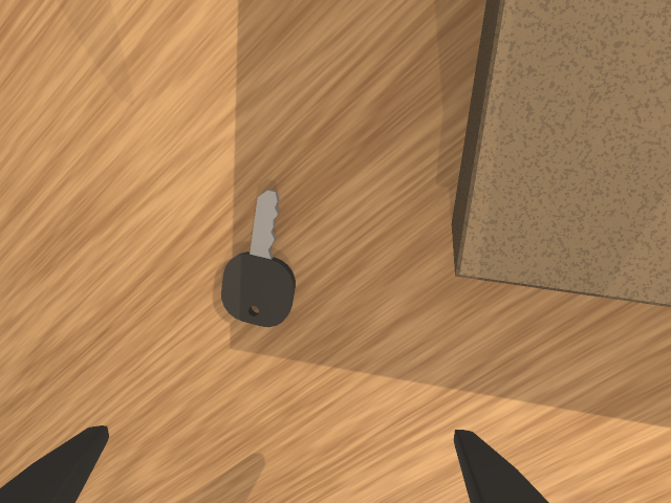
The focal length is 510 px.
I'm trying to tell which is farther from the camera, the surface at [340, 122] or the surface at [6, 442].
=> surface at [6, 442]
Is distance camera to the surface at [323, 316] smaller than 10 cm?
=> No
Find the distance between the key at [259, 274] and the camera. Give it in centimetres. Digits only.
=> 17.3
